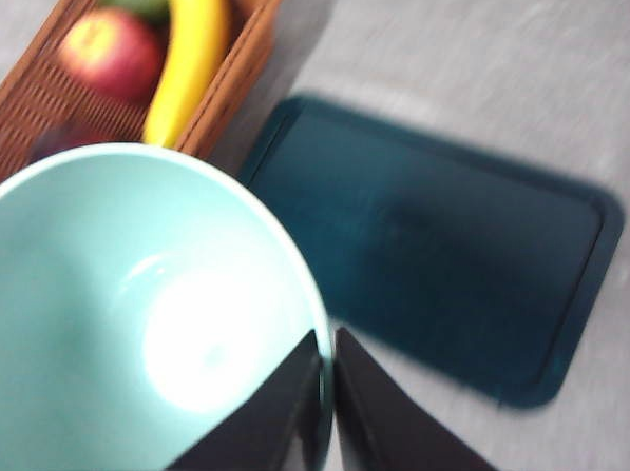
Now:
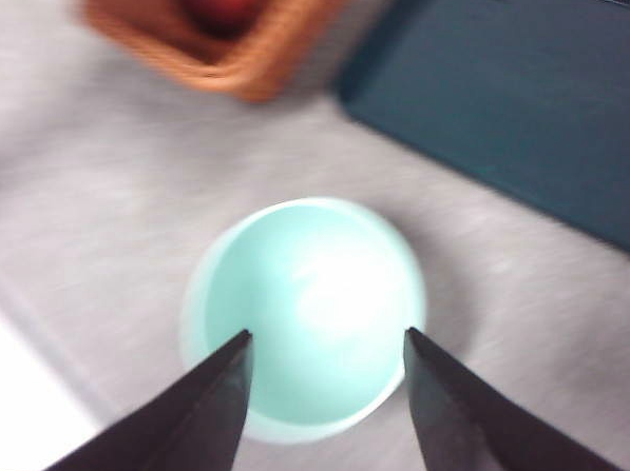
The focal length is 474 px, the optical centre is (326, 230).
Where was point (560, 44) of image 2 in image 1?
[392, 193]
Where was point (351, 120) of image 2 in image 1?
hidden
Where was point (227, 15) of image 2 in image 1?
hidden
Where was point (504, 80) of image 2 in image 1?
[350, 230]
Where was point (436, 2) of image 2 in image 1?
[286, 152]
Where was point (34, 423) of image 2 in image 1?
out of view
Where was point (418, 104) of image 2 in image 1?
hidden
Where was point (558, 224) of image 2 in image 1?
[404, 366]
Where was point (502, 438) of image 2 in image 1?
on the gripper
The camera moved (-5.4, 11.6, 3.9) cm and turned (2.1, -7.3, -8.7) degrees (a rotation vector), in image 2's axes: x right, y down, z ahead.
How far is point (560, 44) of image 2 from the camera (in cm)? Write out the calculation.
Same point in image 1: (392, 193)
Lens distortion: small
Corrected for the turn = (392, 193) rotated by (-2.1, 7.3, 8.7) degrees = (458, 225)
Shift in y = 225 - 44 = 181 px
Pixels from centre = 225 - 230 = -5 px
Depth = (focal length * move down - pixels from centre * move ahead) / shift = (474 * 11.6 - (-5) * 3.9) / 181 = (5498.4 - (-19.5)) / 181 = 5517.9 / 181 = 30.5 cm
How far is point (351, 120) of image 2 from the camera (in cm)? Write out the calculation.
Same point in image 1: hidden, so can't triangulate
Estimated depth ~ 33.3 cm
